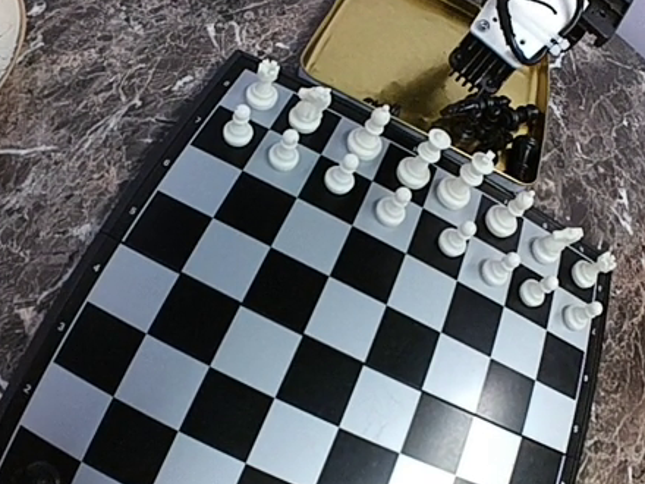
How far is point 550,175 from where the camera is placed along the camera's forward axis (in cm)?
34.0

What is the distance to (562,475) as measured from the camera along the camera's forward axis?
0.229 m

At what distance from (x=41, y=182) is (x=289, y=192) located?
135 mm

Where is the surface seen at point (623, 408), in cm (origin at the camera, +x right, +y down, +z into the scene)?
(19.7, 10.6, 27.6)

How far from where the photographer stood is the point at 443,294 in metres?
0.255

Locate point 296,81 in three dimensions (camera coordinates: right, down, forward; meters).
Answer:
(-0.016, -0.096, 0.291)

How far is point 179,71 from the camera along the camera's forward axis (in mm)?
293

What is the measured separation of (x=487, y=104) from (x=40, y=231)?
0.282m

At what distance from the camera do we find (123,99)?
0.275 m

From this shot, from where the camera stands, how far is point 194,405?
0.202m

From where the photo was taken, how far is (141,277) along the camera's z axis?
21.9cm

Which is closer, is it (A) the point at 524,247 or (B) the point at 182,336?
(B) the point at 182,336

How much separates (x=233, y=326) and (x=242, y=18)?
22.0cm

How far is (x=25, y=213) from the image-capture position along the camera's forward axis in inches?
9.15

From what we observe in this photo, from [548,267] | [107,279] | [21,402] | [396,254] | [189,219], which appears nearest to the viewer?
[21,402]

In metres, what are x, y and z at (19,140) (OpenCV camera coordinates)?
(-0.171, -0.060, 0.247)

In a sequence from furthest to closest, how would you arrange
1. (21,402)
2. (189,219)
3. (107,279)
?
(189,219), (107,279), (21,402)

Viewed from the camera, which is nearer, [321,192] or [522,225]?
[321,192]

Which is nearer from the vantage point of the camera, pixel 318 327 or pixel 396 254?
pixel 318 327

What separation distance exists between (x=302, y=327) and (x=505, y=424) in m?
0.115

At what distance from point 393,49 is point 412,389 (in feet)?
0.792

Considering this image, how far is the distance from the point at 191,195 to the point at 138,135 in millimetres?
60

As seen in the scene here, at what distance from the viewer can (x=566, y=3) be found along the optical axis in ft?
0.841
